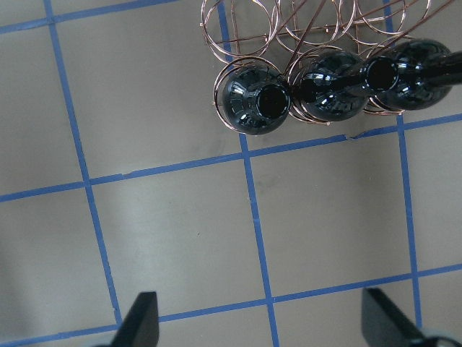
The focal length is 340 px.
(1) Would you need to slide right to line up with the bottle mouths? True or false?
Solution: True
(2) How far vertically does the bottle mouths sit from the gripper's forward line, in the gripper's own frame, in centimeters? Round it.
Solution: Up 10 centimetres
